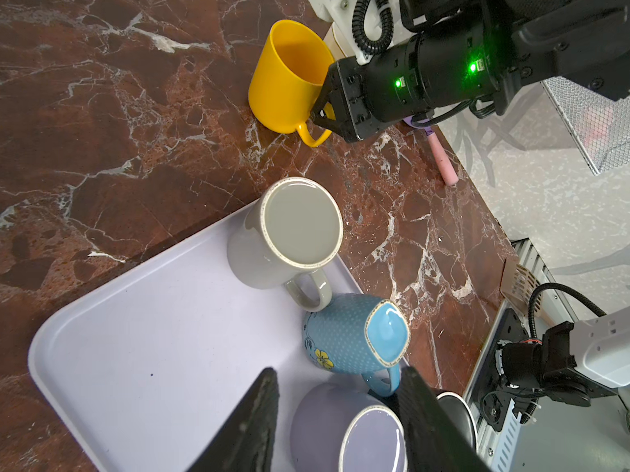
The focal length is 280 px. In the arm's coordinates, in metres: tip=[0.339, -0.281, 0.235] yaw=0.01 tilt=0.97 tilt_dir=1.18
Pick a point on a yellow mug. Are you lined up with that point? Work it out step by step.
Yellow mug: at (284, 79)
Going straight down, the gripper lands at: (223, 363)
Gap right in the image ~ 0.006 m
Gap up in the image ~ 0.260 m
Image right, in the arm's axes = (cos(yaw), sin(yaw)) = (cos(0.01), sin(0.01)) = (1.000, 0.010)
Image up, in the arm's axes = (-sin(yaw), cos(yaw)) = (-0.010, 1.000)
Move = gap right * image right + gap up * image up = 0.006 * (1.000, 0.010) + 0.260 * (-0.010, 1.000) = (0.003, 0.260) m
New position = tip + move = (0.339, -0.281) + (0.003, 0.260) = (0.342, -0.021) m
Distance to move = sqrt(0.003**2 + 0.260**2) = 0.260 m
Lined up (within 0.02 m)? 0.260 >= 0.02, so no
